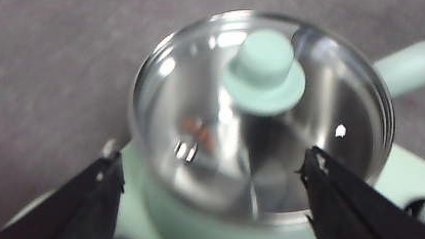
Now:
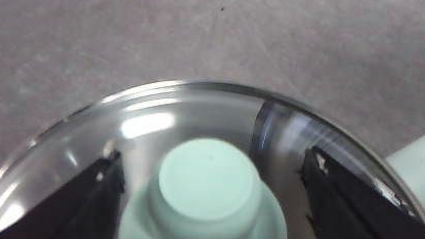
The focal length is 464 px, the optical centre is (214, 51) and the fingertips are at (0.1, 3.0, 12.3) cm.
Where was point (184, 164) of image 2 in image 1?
[256, 41]
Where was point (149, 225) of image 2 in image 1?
[238, 72]
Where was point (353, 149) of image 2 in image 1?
[348, 51]
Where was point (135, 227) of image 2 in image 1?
[229, 74]
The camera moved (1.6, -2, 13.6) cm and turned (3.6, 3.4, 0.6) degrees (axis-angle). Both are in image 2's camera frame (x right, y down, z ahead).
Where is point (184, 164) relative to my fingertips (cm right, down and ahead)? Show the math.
Match in image 1: (256, 41)
Lens distortion: small
Without the rotation = (256, 41) rotated by (-3.6, -3.4, -0.6) degrees = (228, 70)
Parallax in y = 70 − 164 = -94 px
Pixels from centre = 70 − 51 = 19 px
Depth = (focal length × move down − pixels from centre × move ahead) / parallax = (464 × (-2) − 19 × 13.6) / (-94) = (-928 − 258.4) / (-94) = -1186.4 / (-94) = 12.6 cm
Right of the camera = (x − centre x) × depth / focal length = (184 − 214) × 12.6 / 464 = -0.8 cm
Down from the camera = (y − centre y) × depth / focal length = (164 − 51) × 12.6 / 464 = 3.1 cm
From the fingertips = (right, down, depth) − fingertips = (-0.8, 3.1, 12.6) − (0.1, 3.0, 12.3) = (-0.9, 0.1, 0.3) cm
Is that point where the fingertips would close? yes
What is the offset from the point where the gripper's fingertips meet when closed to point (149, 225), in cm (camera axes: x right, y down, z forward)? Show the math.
Match in image 1: (238, 72)
Lens distortion: small
Without the rotation = (238, 72) rotated by (-3.6, -3.4, -0.6) degrees = (211, 101)
Parallax in y = 101 − 225 = -124 px
Pixels from centre = 101 − 51 = 50 px
Depth = (focal length × move down − pixels from centre × move ahead) / parallax = (464 × (-2) − 50 × 13.6) / (-124) = (-928 − 680) / (-124) = -1608 / (-124) = 13.0 cm
Right of the camera = (x − centre x) × depth / focal length = (149 − 214) × 13.0 / 464 = -1.8 cm
Down from the camera = (y − centre y) × depth / focal length = (225 − 51) × 13.0 / 464 = 4.9 cm
From the fingertips = (right, down, depth) − fingertips = (-1.8, 4.9, 13.0) − (0.1, 3.0, 12.3) = (-1.9, 1.9, 0.7) cm
Is that point where the fingertips would close? no
